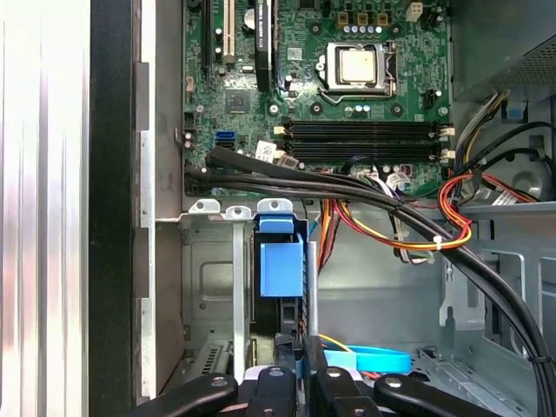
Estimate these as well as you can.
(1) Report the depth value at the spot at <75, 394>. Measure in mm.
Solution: 316
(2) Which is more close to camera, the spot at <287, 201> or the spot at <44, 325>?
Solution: spot at <287, 201>
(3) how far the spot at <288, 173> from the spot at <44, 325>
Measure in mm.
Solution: 272
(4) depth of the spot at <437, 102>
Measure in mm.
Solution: 318
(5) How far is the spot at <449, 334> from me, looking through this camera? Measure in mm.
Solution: 322
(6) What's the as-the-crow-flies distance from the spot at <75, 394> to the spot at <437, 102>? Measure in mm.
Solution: 433
